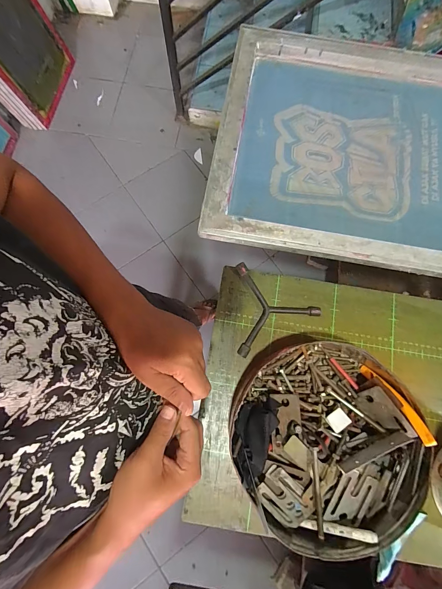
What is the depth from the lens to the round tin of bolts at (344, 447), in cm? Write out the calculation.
Edge pixels: (331, 340), (331, 561)
True size across the view ≈ 32.3 cm
Apparent size = 561 - 340 = 221 px
Focal length ≈ 280 px
Depth = focal length * true size / apparent size = 280 * 32.3 / 221 = 40.9 cm
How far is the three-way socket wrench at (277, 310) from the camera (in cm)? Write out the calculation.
Edge pixels: (244, 263), (244, 358)
True size across the view ≈ 16.1 cm
Apparent size = 358 - 263 = 95 px
Depth = focal length * true size / apparent size = 280 * 16.1 / 95 = 47.5 cm
